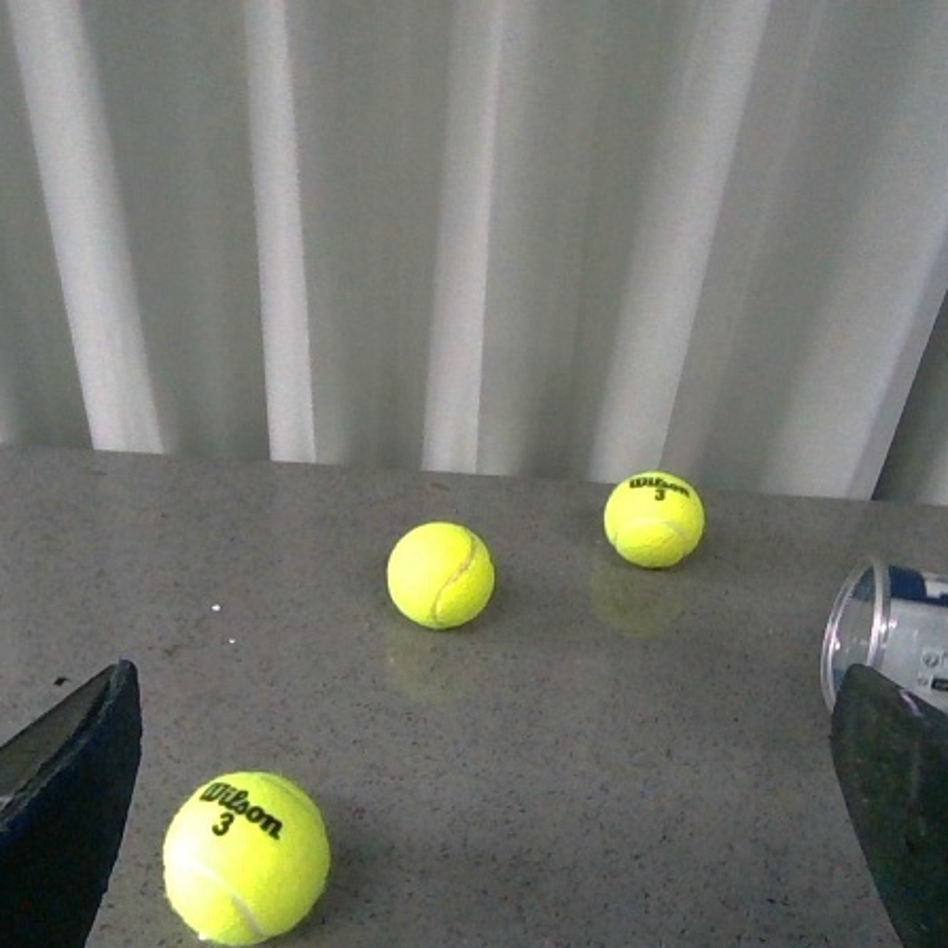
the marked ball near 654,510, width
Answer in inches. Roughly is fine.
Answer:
3
